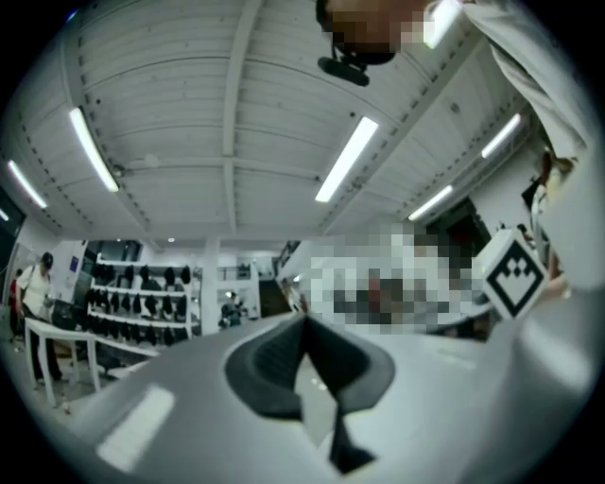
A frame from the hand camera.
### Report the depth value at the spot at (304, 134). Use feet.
Maybe 4.9 ft.

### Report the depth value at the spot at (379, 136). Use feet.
Maybe 5.2 ft.

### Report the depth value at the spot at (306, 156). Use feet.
Maybe 5.8 ft.

